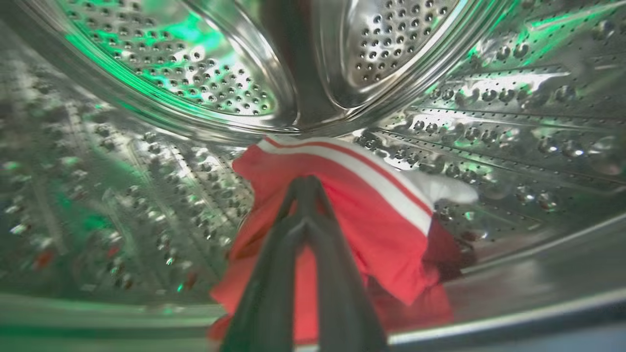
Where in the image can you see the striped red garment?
(372, 215)

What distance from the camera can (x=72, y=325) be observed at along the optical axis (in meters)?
0.120

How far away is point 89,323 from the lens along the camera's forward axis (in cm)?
12.5

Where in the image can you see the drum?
[489, 98]

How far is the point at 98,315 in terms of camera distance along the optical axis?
0.130m
